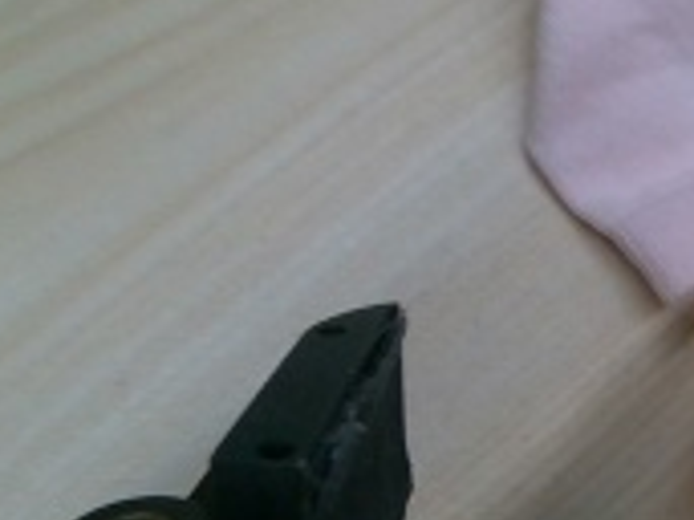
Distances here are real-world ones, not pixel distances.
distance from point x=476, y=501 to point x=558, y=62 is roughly 8 cm
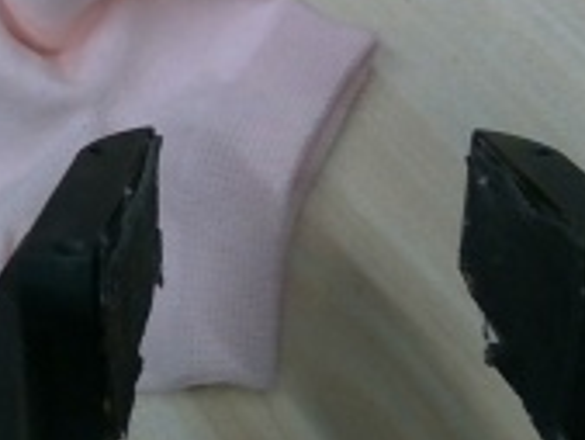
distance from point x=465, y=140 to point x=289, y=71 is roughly 3 cm
